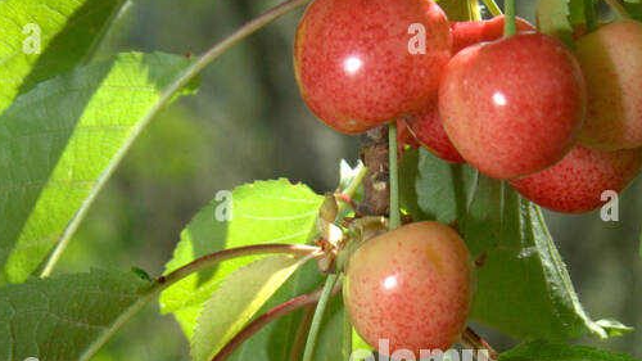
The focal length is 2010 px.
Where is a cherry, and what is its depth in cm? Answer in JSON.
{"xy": [370, 53], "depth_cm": 28.6}
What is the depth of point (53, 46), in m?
0.368
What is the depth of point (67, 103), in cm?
34.2
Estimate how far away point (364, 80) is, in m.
0.288
